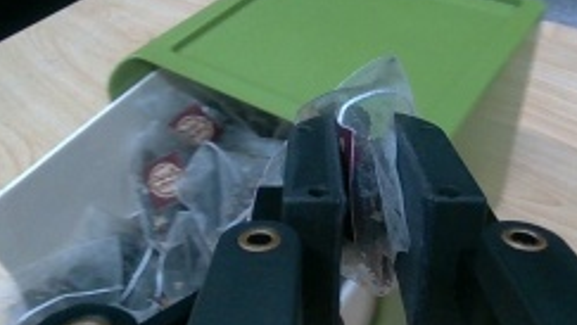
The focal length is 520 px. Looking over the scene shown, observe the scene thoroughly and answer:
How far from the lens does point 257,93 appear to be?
0.634 ft

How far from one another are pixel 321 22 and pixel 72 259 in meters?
0.15

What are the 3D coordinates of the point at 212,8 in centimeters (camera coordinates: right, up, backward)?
(-3.6, 7.5, -24.7)

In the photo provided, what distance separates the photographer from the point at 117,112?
225mm

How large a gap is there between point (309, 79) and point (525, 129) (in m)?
0.20

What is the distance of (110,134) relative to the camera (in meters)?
0.23

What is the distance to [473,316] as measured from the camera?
7.7 cm

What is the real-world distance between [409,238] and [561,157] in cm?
28.0

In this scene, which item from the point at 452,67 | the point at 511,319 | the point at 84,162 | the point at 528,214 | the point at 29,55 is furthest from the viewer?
the point at 29,55

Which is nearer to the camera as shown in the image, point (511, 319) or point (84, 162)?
point (511, 319)

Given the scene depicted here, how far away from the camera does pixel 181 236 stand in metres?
0.21

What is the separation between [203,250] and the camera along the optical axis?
0.21 metres

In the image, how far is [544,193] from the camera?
301 mm

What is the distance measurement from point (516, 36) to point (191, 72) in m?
0.13

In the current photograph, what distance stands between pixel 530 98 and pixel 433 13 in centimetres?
17.4

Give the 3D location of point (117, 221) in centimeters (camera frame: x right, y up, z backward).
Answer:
(-7.7, -2.7, -23.9)

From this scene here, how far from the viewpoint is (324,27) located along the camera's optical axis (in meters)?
0.23

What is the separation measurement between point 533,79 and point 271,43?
241mm

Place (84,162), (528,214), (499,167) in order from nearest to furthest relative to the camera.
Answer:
1. (84,162)
2. (499,167)
3. (528,214)

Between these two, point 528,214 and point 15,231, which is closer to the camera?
point 15,231

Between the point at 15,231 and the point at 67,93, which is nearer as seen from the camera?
the point at 15,231

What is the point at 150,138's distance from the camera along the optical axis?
9.14 inches

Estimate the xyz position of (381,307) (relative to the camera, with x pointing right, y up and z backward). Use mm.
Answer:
(33, -50, -181)
